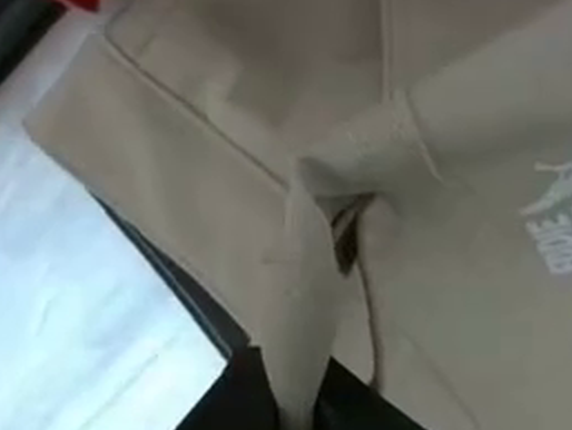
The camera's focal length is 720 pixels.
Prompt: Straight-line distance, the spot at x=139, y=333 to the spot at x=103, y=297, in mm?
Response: 19 mm

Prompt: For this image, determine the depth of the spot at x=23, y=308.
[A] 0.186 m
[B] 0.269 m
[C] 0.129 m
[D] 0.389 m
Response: [B] 0.269 m

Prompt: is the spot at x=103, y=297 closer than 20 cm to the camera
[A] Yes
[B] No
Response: [B] No

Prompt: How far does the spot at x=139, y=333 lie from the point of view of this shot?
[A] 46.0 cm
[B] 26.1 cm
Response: [B] 26.1 cm

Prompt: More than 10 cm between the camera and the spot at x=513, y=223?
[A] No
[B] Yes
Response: [B] Yes

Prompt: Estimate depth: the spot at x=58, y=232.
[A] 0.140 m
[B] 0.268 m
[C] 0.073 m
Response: [B] 0.268 m

